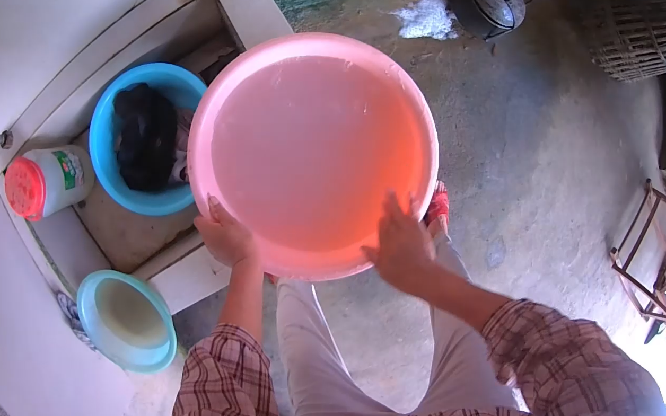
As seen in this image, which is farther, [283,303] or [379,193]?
[283,303]

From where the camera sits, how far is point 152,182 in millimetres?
724

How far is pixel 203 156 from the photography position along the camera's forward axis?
18.89 inches

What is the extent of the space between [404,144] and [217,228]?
1.081 ft

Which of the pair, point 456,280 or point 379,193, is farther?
point 379,193

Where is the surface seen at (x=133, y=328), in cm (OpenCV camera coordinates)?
(-47.2, 30.1, 64.1)

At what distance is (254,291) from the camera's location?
17.28 inches

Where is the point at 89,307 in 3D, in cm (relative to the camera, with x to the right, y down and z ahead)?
(-55.5, 24.3, 57.2)

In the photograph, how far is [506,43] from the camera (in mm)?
1020

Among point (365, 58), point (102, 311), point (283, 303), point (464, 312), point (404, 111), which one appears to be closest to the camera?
point (464, 312)

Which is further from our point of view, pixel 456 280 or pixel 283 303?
pixel 283 303

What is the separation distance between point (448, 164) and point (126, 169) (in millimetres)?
980

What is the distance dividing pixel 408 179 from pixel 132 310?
68.0cm

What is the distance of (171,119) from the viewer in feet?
2.290

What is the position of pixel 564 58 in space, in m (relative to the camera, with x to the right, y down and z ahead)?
(1.053, -0.642, 1.076)

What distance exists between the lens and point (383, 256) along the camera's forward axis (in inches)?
19.63

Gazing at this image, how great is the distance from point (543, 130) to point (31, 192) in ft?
5.411

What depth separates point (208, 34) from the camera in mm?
693

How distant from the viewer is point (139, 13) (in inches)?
20.01

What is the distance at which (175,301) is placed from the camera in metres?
0.661

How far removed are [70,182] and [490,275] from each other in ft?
4.718

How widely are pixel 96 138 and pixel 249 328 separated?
61.2cm

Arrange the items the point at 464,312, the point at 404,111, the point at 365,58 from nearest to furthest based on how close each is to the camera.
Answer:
the point at 464,312
the point at 365,58
the point at 404,111
